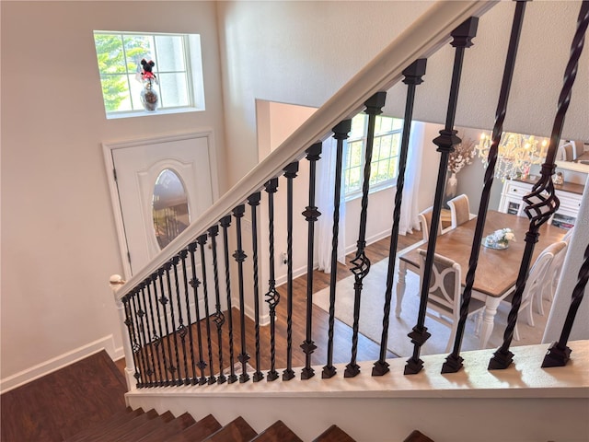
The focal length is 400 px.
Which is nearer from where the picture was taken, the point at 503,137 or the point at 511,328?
the point at 511,328

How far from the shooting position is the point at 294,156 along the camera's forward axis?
1022mm

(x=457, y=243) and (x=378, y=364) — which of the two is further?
(x=457, y=243)

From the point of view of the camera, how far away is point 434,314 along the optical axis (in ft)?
13.3

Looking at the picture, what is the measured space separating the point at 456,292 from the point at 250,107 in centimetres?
236

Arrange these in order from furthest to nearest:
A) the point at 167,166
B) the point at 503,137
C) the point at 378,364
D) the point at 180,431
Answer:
the point at 503,137 > the point at 167,166 > the point at 180,431 > the point at 378,364

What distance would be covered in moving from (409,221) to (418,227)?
9.3 inches

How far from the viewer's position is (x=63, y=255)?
3.35 metres

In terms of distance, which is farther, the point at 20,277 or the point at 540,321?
the point at 540,321

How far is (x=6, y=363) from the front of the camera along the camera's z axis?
3305 mm

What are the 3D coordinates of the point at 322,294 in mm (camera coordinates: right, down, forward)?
(337, 879, 4797)

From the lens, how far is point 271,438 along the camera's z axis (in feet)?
4.19

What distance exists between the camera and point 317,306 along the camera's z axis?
181 inches

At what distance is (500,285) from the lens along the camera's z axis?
3.23 m

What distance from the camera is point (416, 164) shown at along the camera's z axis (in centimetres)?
619

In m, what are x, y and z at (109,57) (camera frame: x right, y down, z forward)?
(-1.56, -1.38, 3.36)

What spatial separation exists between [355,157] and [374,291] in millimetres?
1857

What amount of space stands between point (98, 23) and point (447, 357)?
11.1ft

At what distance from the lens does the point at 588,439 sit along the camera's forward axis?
690 mm

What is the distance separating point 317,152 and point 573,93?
137cm

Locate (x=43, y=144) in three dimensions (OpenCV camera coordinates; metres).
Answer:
(-1.91, -0.58, 3.03)

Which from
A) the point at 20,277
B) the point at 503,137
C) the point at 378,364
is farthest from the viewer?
the point at 503,137

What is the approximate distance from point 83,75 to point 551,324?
3.46 meters
